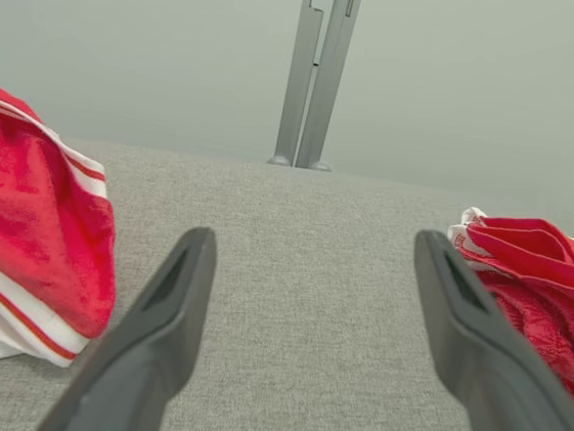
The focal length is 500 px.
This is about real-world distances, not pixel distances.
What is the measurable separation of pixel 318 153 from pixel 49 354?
63.6cm

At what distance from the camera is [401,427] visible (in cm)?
23.2

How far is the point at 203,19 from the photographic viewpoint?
69.2 cm

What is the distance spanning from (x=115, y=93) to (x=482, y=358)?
2.436 feet

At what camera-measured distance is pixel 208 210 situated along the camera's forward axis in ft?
1.191

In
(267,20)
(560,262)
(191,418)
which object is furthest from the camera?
(267,20)

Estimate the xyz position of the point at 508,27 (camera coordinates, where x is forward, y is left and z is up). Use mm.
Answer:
(725, -326, 279)

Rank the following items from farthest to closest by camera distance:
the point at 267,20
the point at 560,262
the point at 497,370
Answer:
the point at 267,20 > the point at 560,262 > the point at 497,370

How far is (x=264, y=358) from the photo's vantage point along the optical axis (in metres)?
0.252

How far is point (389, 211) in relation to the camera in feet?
1.388

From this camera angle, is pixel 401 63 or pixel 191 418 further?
pixel 401 63

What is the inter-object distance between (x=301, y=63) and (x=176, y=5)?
0.190m

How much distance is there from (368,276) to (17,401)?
208mm

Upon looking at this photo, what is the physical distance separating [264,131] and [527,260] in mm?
555

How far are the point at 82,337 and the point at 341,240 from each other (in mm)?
196

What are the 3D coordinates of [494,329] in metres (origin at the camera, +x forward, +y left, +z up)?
(0.078, -0.033, -0.018)

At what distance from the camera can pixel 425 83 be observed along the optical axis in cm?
76.1

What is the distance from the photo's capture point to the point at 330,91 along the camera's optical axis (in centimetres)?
75.9

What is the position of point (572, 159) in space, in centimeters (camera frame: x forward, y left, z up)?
(85.0, -49.6, 9.8)

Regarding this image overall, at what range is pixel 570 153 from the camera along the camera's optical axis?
0.843 meters

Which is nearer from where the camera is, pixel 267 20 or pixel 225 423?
pixel 225 423

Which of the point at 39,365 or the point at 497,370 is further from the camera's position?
the point at 39,365

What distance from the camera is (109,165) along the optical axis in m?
0.404
